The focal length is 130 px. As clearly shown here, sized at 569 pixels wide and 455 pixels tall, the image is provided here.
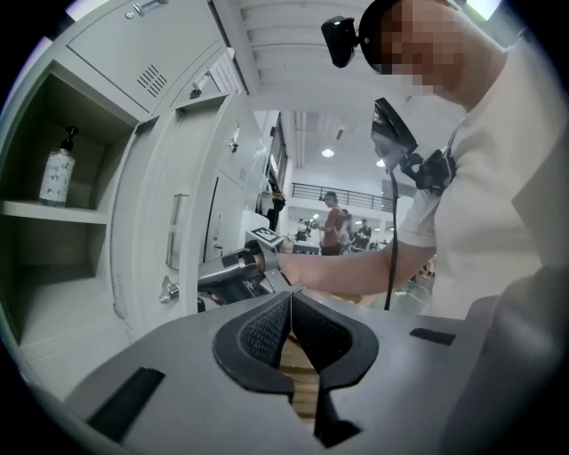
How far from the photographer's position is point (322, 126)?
3.807 meters

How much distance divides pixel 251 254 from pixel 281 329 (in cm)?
15.3

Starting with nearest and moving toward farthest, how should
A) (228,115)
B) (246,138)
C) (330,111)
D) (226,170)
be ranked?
1. (228,115)
2. (226,170)
3. (246,138)
4. (330,111)

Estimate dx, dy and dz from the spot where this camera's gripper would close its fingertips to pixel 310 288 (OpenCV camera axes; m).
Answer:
(0.043, 0.078, 0.163)

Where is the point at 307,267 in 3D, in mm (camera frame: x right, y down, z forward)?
(43, 87, 279)

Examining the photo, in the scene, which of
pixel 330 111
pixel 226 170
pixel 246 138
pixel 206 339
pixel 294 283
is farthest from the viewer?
pixel 330 111

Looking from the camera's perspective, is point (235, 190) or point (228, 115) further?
point (235, 190)

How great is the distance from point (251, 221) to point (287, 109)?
1.453 metres

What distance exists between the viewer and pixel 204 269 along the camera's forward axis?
6.63 inches

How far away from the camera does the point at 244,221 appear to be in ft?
2.608

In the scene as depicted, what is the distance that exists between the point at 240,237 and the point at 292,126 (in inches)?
188.57

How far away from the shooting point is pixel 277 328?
0.083 m

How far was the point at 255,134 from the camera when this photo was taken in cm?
74.4

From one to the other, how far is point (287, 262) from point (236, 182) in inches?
21.85

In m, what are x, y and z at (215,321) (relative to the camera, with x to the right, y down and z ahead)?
(-0.039, 0.052, 0.060)

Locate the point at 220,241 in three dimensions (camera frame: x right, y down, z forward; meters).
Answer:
(-0.300, 0.063, 0.576)

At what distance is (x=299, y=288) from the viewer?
229 mm

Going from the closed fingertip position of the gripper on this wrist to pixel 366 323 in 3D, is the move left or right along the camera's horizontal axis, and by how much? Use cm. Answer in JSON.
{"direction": "right", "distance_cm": 3.4}

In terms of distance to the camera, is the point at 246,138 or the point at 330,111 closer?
the point at 246,138

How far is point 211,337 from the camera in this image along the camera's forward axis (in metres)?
0.047

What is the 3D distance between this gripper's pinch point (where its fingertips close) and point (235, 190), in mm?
648

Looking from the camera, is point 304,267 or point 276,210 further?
point 276,210

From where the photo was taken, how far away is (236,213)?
691 mm

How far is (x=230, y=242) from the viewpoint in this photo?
0.670 meters

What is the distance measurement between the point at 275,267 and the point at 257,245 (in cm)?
5.0

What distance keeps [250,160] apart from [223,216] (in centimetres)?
40.3

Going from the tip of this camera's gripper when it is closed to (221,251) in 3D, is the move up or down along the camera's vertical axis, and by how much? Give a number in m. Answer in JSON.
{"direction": "down", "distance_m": 0.061}
